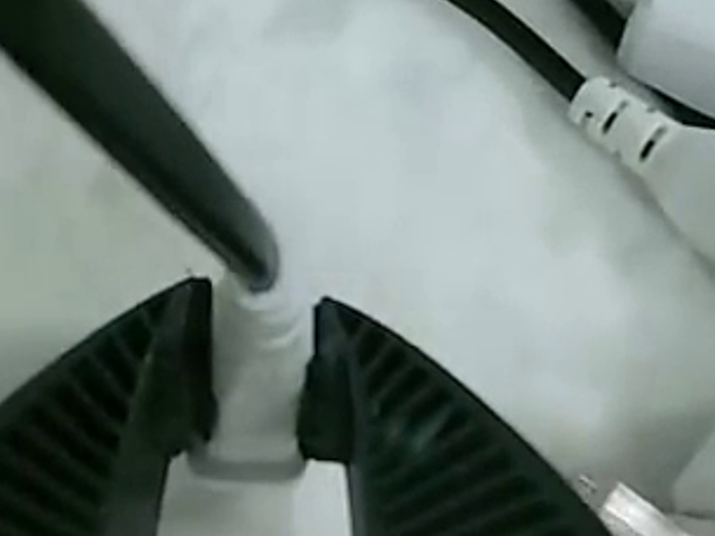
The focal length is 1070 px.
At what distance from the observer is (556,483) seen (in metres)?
0.101

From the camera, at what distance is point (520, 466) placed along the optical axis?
0.341ft

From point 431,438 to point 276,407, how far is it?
0.025m

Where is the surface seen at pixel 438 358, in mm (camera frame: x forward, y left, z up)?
(167, -12, -14)

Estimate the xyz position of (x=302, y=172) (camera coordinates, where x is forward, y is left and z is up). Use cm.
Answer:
(17.4, 0.9, 1.6)

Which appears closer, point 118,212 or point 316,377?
point 316,377

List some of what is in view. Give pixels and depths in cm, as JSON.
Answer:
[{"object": "small white plug", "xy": [248, 405], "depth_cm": 12.6}]

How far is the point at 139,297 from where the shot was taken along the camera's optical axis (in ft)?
0.542

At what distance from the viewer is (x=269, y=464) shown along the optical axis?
0.131 meters

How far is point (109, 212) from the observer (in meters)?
0.169

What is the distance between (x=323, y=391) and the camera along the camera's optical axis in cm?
12.4

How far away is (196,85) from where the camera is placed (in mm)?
177

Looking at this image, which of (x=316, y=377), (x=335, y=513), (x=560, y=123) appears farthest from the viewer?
(x=560, y=123)

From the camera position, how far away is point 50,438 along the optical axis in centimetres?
10.4

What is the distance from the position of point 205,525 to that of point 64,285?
0.043 metres

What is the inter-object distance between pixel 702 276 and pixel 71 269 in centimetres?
9.9

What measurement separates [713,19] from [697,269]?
0.039 m
